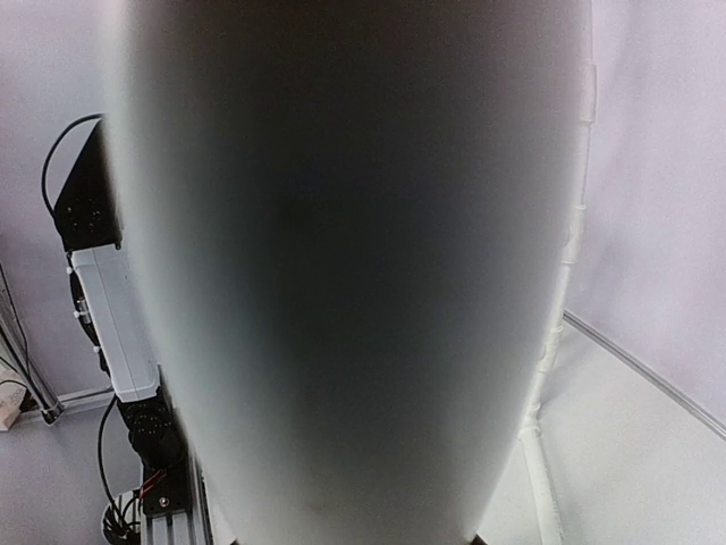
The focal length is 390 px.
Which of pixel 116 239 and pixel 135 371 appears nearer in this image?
pixel 116 239

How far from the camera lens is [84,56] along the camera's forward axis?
404 millimetres

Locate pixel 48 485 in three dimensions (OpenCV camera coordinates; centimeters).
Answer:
(-48.9, 33.8, 42.5)

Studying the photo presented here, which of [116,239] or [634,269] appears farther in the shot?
[634,269]

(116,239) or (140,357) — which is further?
(140,357)

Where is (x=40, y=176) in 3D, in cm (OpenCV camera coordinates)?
(-47.4, -14.6, 44.5)

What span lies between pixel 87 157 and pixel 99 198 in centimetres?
3.9

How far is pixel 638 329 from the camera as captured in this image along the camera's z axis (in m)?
0.578

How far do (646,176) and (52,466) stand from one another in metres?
1.088

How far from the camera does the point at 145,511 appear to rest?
400mm

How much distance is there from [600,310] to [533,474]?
1.292ft

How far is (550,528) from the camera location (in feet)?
1.148

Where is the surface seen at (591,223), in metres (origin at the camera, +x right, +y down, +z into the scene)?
(0.447, -0.094, 0.642)

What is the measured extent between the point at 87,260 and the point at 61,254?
11.18 inches

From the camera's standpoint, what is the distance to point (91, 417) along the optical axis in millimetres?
568

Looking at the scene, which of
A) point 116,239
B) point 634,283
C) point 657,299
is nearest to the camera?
point 116,239

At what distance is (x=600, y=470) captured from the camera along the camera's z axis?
404 mm

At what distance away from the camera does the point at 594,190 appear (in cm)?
61.3

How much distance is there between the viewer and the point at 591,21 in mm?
481

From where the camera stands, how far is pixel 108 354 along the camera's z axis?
36.8 centimetres

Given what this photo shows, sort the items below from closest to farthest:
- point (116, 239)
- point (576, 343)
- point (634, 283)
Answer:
point (116, 239) → point (634, 283) → point (576, 343)

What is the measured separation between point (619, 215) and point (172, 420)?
79.0 cm

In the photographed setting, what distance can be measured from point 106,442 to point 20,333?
0.247 meters
